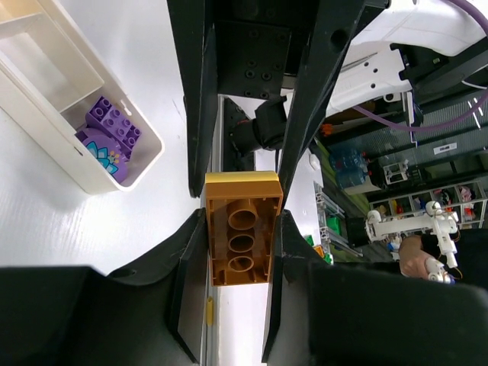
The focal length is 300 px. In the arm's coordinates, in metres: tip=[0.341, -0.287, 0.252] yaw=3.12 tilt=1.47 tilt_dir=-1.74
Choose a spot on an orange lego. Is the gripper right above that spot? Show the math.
Orange lego: pixel (245, 200)
Spot straight below the gripper: (30, 277)
Error right in the picture ≈ -0.018 m (as if seen from straight overhead; perspective puts the point's pixel right of the landing spot)
Error up in the picture ≈ -0.002 m
Picture right, in the arm's axes = (cos(yaw), sin(yaw)) = (cos(3.12), sin(3.12)) = (-1.000, 0.022)
Picture up, in the arm's axes = (-sin(yaw), cos(yaw)) = (-0.022, -1.000)
Move = error right × picture right + error up × picture up = -0.018 × (-1.000, 0.022) + (-0.002) × (-0.022, -1.000) = (0.018, 0.002) m
New position = tip + move = (0.341, -0.287) + (0.018, 0.002) = (0.359, -0.285) m
Length of the move = √(0.018² + 0.002²) = 0.018 m
Lined up (within 0.02 m)? 0.018 < 0.02, so yes
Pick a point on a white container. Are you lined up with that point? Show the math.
White container: pixel (55, 76)
Spot straight below the gripper: (30, 277)
Error right in the picture ≈ -0.048 m (as if seen from straight overhead; perspective puts the point's pixel right of the landing spot)
Error up in the picture ≈ 0.215 m
Picture right, in the arm's axes = (cos(yaw), sin(yaw)) = (cos(3.12), sin(3.12)) = (-1.000, 0.022)
Picture up, in the arm's axes = (-sin(yaw), cos(yaw)) = (-0.022, -1.000)
Move = error right × picture right + error up × picture up = -0.048 × (-1.000, 0.022) + 0.215 × (-0.022, -1.000) = (0.043, -0.216) m
New position = tip + move = (0.341, -0.287) + (0.043, -0.216) = (0.384, -0.503) m
Length of the move = √(0.043² + (-0.216)²) = 0.220 m
Lined up (within 0.02 m)? 0.220 ≥ 0.02, so no
